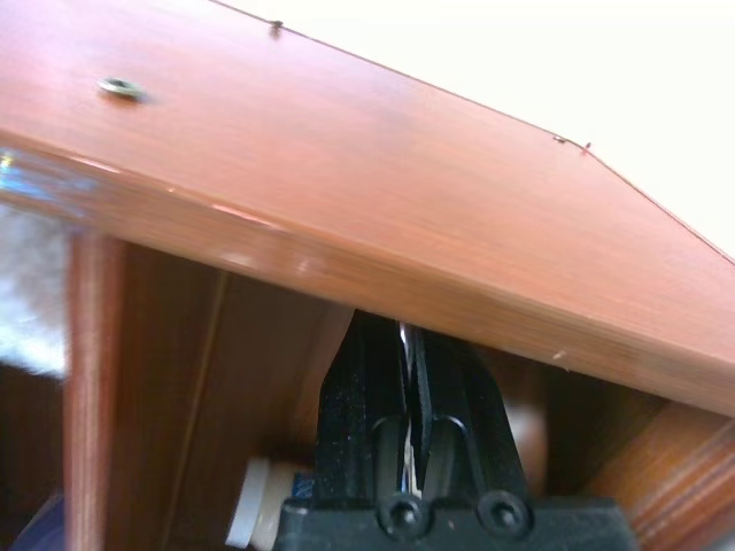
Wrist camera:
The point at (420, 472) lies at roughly 7.2 cm from the camera.
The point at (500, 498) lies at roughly 6.2 cm from the camera.
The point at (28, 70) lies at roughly 6.8 cm from the camera.
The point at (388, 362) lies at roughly 7.8 cm from the camera.
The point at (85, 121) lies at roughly 6.3 cm from the camera.
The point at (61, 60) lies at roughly 7.6 cm from the camera.
